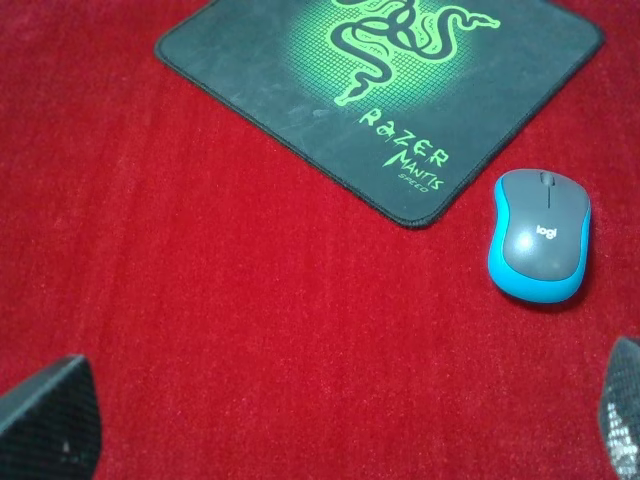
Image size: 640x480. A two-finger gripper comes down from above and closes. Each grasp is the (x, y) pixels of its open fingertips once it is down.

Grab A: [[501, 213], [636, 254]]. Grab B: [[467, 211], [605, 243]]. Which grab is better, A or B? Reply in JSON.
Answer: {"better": "B", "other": "finger_hits_object"}

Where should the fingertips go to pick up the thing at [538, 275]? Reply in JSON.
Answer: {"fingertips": [[473, 230], [598, 249]]}

